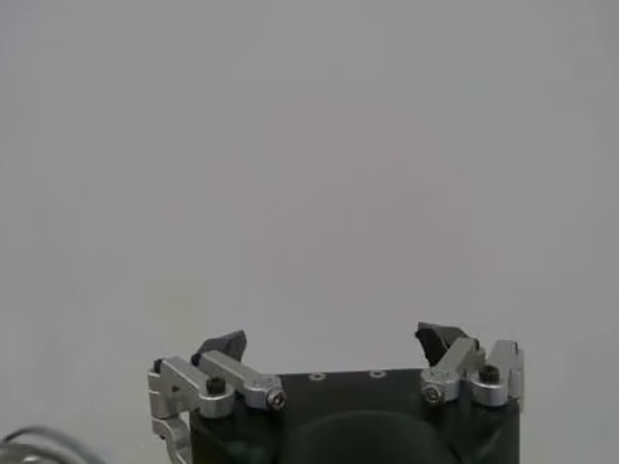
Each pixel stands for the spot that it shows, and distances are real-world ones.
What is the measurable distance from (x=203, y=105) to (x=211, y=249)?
0.127m

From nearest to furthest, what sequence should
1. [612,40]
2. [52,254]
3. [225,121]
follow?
[612,40] < [225,121] < [52,254]

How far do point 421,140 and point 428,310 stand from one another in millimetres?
131

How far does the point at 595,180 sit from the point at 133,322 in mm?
422

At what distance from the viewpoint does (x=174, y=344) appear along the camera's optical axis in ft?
1.354

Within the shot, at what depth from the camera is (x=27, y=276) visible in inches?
17.58

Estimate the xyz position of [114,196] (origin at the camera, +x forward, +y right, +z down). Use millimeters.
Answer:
(409, -191, -35)

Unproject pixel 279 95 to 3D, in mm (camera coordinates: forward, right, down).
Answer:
(338, -24, -110)

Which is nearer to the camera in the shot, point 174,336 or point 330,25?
point 330,25

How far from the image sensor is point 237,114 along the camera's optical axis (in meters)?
0.352

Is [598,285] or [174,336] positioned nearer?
[598,285]

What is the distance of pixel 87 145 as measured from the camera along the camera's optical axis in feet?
1.335

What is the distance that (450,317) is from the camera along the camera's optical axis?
323mm

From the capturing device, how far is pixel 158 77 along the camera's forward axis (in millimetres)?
370

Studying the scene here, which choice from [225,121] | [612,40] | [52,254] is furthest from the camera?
[52,254]

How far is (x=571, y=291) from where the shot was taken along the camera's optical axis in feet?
0.994

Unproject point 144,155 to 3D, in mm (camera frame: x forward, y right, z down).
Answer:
(389, -154, -71)

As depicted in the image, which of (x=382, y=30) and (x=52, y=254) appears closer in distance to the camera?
(x=382, y=30)

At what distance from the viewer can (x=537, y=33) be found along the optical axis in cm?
28.7

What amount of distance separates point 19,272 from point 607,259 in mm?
548

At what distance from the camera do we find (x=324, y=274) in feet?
1.152

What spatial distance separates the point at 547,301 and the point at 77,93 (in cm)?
44.9

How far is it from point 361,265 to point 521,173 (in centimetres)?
13.7
